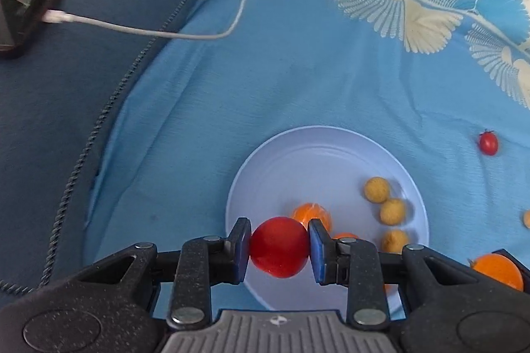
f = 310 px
more distant of the small red tomato near x=281, y=243 / the small yellow fruit near x=376, y=188	The small yellow fruit.
required jaw opening for the small yellow fruit near x=376, y=188	2.7 cm.
d(the small yellow fruit near x=376, y=188, the small red tomato near x=281, y=243)	18.8 cm.
the dark blue cushion depth value	16.8 cm.
